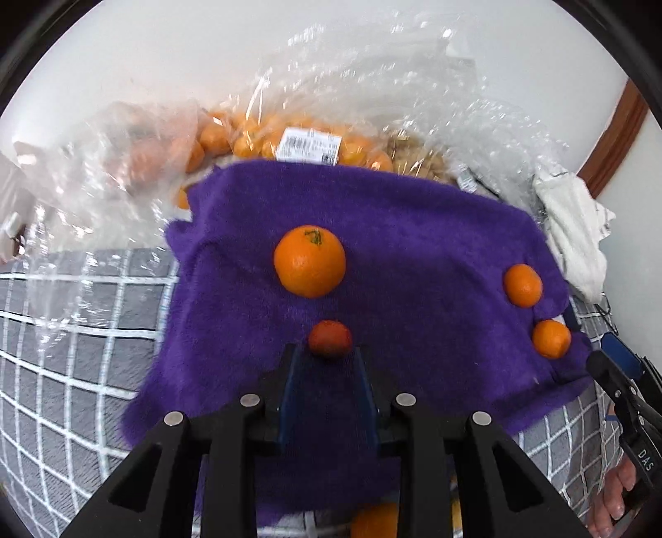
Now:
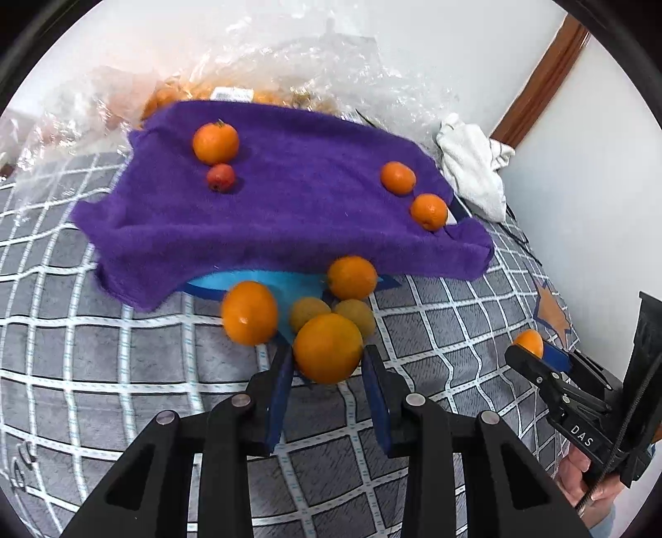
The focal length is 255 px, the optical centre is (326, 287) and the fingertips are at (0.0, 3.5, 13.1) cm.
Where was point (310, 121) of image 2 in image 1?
[424, 196]
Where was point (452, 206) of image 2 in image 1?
[566, 312]
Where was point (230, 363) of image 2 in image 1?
out of view
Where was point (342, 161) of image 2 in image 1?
[463, 259]
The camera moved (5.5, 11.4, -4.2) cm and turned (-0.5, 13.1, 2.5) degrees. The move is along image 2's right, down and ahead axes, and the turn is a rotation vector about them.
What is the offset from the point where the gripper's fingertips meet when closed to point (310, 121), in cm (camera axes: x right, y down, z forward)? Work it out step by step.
Same point in image 1: (424, 196)
Lens distortion: too large to triangulate
Estimated depth ≈ 26.2 cm
Right of the camera ≈ -1.9 cm
Down from the camera ≈ -20.0 cm
From the fingertips = (right, down, depth) - fingertips = (-1.9, -20.0, 26.2) - (0.0, 3.5, 13.1) = (-1.9, -23.5, 13.1) cm
Between the fingers? no
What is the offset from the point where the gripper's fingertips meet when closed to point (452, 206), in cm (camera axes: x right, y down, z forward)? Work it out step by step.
Same point in image 1: (566, 312)
Lens distortion: too large to triangulate
Estimated depth ≈ 27.3 cm
Right of the camera ≈ 15.4 cm
Down from the camera ≈ -9.9 cm
From the fingertips = (right, down, depth) - fingertips = (15.4, -9.9, 27.3) - (0.0, 3.5, 13.1) = (15.4, -13.4, 14.2) cm
Between the fingers? no
